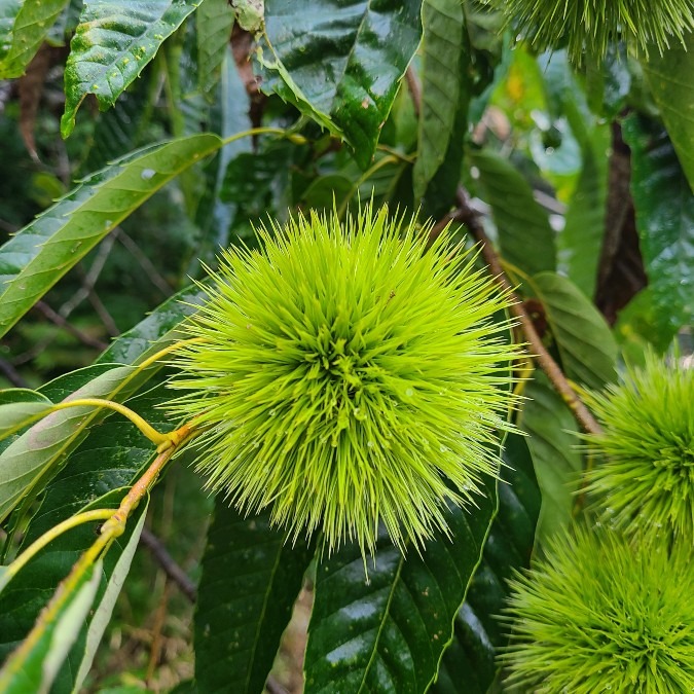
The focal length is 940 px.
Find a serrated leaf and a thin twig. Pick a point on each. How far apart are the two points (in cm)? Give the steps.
Serrated leaf: at (551, 452), depth ≈ 24.9 cm
Thin twig: at (524, 318), depth ≈ 24.3 cm
Difference across the image ≈ 3.6 cm
Depth difference = 24.9 - 24.3 = 0.6 cm
Straight-line distance = √(difference across the image² + depth difference²) = √(3.6² + 0.6²) = 3.6 cm
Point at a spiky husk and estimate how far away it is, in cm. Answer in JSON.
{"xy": [348, 376], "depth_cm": 18.9}
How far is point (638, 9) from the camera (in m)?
0.21
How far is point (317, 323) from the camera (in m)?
0.19
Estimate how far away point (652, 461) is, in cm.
21.6
